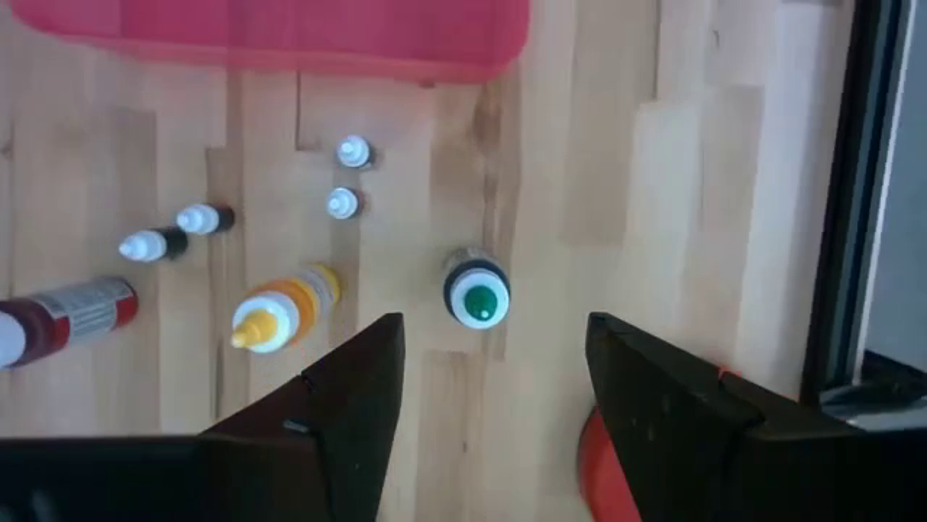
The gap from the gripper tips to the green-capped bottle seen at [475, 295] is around 11 centimetres.
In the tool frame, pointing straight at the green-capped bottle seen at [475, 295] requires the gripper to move down.
